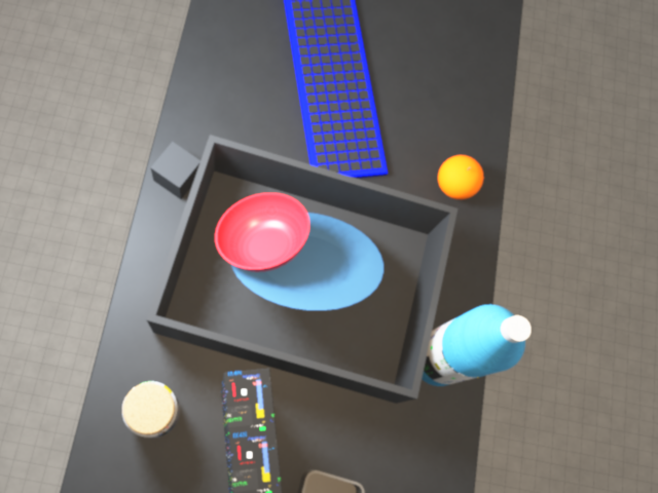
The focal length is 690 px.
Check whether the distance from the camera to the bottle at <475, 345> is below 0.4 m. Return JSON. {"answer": false}
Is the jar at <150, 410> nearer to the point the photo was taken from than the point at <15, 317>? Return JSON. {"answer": true}
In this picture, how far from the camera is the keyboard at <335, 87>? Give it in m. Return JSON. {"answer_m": 1.23}
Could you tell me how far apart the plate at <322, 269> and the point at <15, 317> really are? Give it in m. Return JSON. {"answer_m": 1.28}
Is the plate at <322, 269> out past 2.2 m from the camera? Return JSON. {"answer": false}
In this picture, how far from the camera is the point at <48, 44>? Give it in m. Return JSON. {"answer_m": 2.19}
